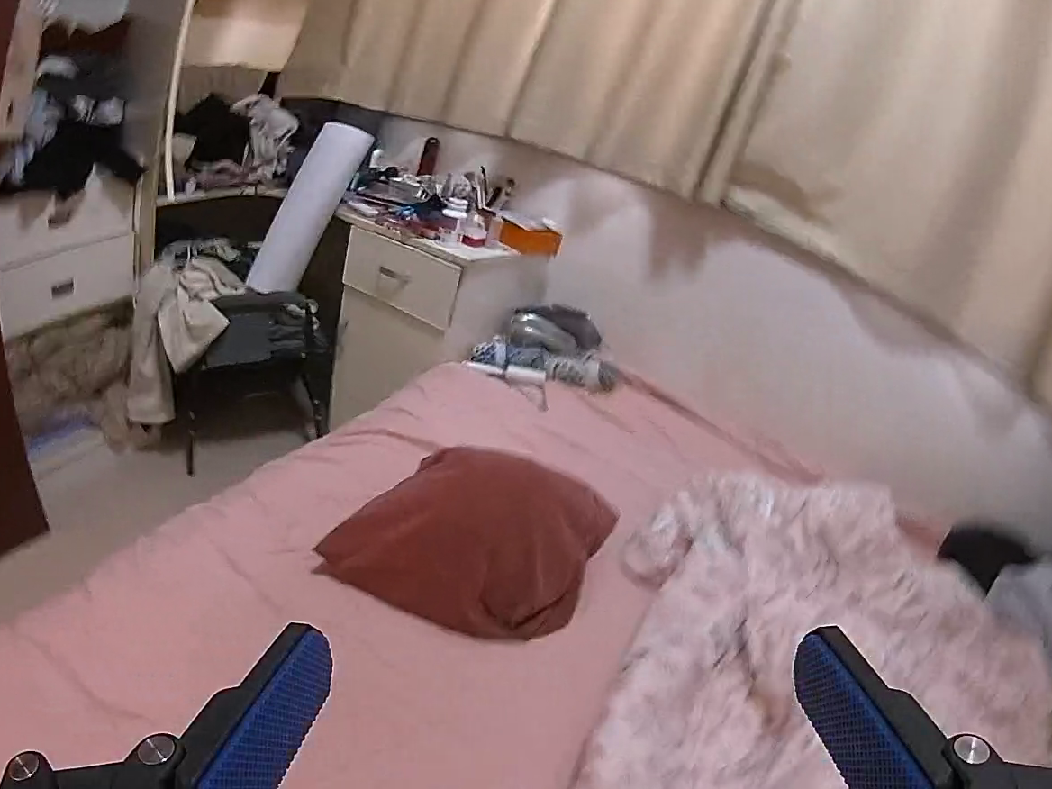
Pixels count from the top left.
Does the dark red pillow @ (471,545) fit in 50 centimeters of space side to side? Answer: Yes.
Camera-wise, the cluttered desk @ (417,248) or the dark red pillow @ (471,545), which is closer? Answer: The dark red pillow.
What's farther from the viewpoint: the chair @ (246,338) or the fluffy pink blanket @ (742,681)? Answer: The chair.
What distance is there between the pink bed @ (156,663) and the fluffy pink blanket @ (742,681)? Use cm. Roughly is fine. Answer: Around 86 centimeters.
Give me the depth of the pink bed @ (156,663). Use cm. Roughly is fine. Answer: Around 54 centimeters.
